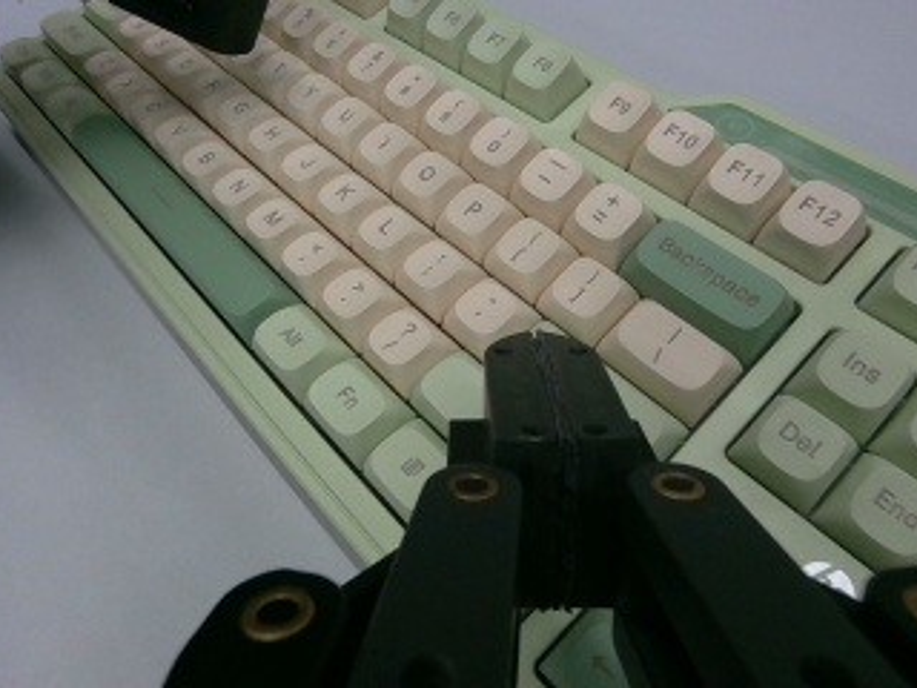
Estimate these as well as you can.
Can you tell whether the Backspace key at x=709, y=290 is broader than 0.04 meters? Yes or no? No.
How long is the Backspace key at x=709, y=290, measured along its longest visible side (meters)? Estimated 0.036 meters.
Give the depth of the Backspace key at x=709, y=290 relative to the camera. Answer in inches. 5.4 inches.
